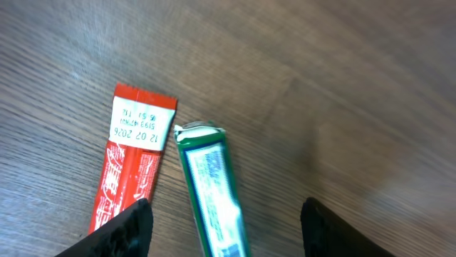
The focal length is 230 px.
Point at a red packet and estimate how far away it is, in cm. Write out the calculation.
Pixel: (143, 108)
Edges: (105, 158), (157, 168)
Size in pixels = √((157 − 105)² + (168 − 158)²) = 53 px
Physical size ≈ 3.0 cm
Distance from the camera = focal length × physical size ÷ size in pixels = 230 × 3.0 ÷ 53 = 13.0 cm
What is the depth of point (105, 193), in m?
0.133
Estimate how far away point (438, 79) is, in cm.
17.7
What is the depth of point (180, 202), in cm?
15.1
